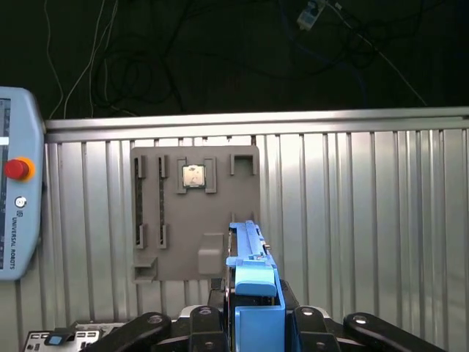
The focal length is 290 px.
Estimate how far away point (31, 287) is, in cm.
47.6
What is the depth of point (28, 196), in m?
0.438
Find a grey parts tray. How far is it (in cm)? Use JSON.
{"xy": [220, 213], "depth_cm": 47.1}
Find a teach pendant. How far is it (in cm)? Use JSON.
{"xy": [14, 190], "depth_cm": 43.7}
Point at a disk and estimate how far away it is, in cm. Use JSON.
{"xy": [248, 246], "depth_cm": 17.8}
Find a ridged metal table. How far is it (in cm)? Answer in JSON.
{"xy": [351, 221], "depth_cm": 48.7}
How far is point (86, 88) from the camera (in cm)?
131.0
